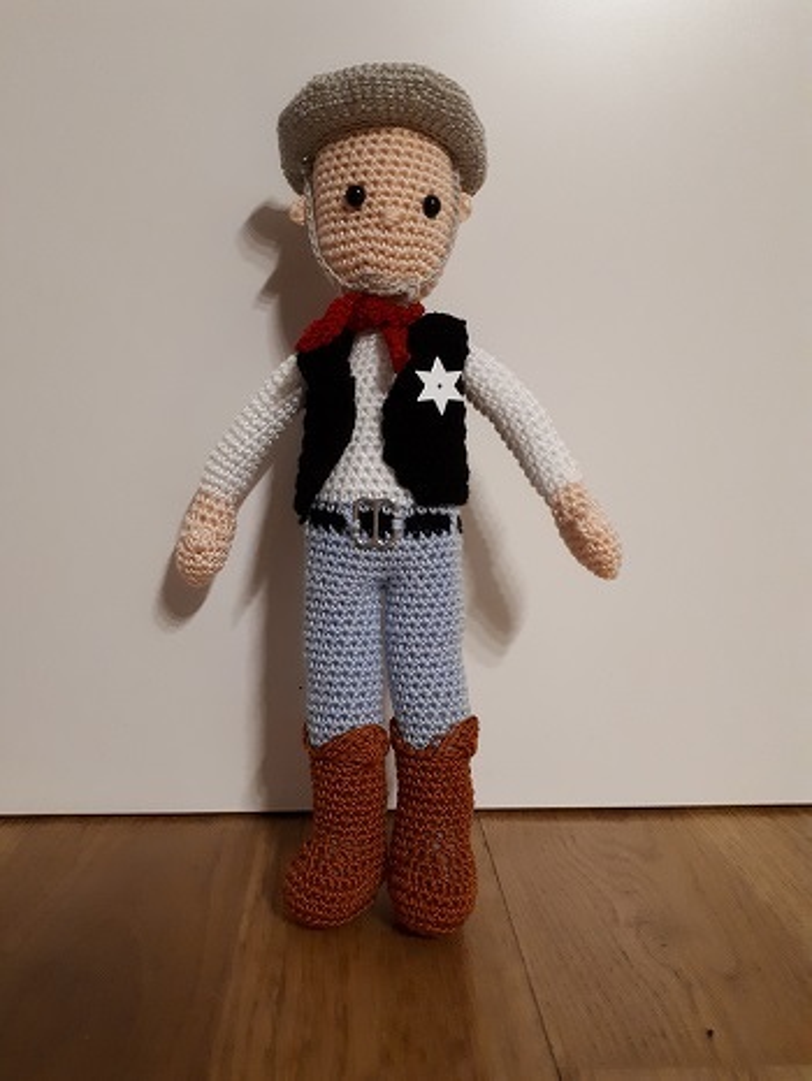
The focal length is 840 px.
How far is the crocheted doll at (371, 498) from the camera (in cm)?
33.4
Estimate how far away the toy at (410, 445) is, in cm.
33.4
